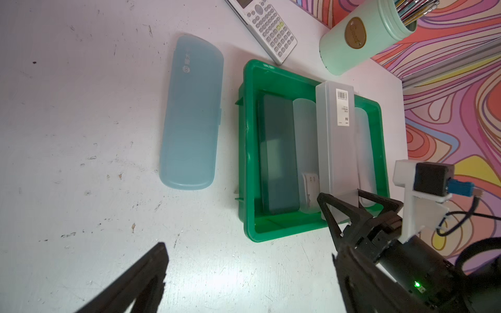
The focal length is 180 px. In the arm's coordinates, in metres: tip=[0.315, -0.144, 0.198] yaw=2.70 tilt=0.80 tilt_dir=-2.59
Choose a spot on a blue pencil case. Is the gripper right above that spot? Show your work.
Blue pencil case: at (189, 122)
Spot straight below the gripper: (189, 211)
Error right in the picture ≈ -0.009 m
Error up in the picture ≈ 0.119 m
Picture right, in the arm's axes = (cos(yaw), sin(yaw)) = (cos(2.70), sin(2.70)) = (-0.904, 0.427)
Picture up, in the arm's axes = (-sin(yaw), cos(yaw)) = (-0.427, -0.904)
Move = error right * picture right + error up * picture up = -0.009 * (-0.904, 0.427) + 0.119 * (-0.427, -0.904) = (-0.043, -0.111) m
New position = tip + move = (0.315, -0.144) + (-0.043, -0.111) = (0.272, -0.255) m
Distance to move = sqrt((-0.043)^2 + (-0.111)^2) = 0.119 m
Lined up (within 0.02 m)? 0.119 >= 0.02, so no
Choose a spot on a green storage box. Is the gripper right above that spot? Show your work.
Green storage box: at (249, 162)
Spot straight below the gripper: (189, 211)
Error right in the picture ≈ 0.065 m
Error up in the picture ≈ 0.064 m
Picture right, in the arm's axes = (cos(yaw), sin(yaw)) = (cos(2.70), sin(2.70)) = (-0.904, 0.427)
Picture up, in the arm's axes = (-sin(yaw), cos(yaw)) = (-0.427, -0.904)
Move = error right * picture right + error up * picture up = 0.065 * (-0.904, 0.427) + 0.064 * (-0.427, -0.904) = (-0.086, -0.030) m
New position = tip + move = (0.315, -0.144) + (-0.086, -0.030) = (0.229, -0.174) m
Distance to move = sqrt((-0.086)^2 + (-0.030)^2) = 0.091 m
Lined up (within 0.02 m)? 0.091 >= 0.02, so no
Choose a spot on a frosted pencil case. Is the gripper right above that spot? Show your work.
Frosted pencil case: at (336, 140)
Spot straight below the gripper: (189, 211)
Error right in the picture ≈ 0.214 m
Error up in the picture ≈ 0.102 m
Picture right, in the arm's axes = (cos(yaw), sin(yaw)) = (cos(2.70), sin(2.70)) = (-0.904, 0.427)
Picture up, in the arm's axes = (-sin(yaw), cos(yaw)) = (-0.427, -0.904)
Move = error right * picture right + error up * picture up = 0.214 * (-0.904, 0.427) + 0.102 * (-0.427, -0.904) = (-0.237, -0.001) m
New position = tip + move = (0.315, -0.144) + (-0.237, -0.001) = (0.078, -0.145) m
Distance to move = sqrt((-0.237)^2 + (-0.001)^2) = 0.237 m
Lined up (within 0.02 m)? 0.237 >= 0.02, so no
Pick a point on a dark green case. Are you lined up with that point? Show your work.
Dark green case: at (276, 157)
Spot straight below the gripper: (189, 211)
Error right in the picture ≈ 0.138 m
Error up in the picture ≈ 0.080 m
Picture right, in the arm's axes = (cos(yaw), sin(yaw)) = (cos(2.70), sin(2.70)) = (-0.904, 0.427)
Picture up, in the arm's axes = (-sin(yaw), cos(yaw)) = (-0.427, -0.904)
Move = error right * picture right + error up * picture up = 0.138 * (-0.904, 0.427) + 0.080 * (-0.427, -0.904) = (-0.159, -0.013) m
New position = tip + move = (0.315, -0.144) + (-0.159, -0.013) = (0.156, -0.157) m
Distance to move = sqrt((-0.159)^2 + (-0.013)^2) = 0.160 m
Lined up (within 0.02 m)? 0.160 >= 0.02, so no
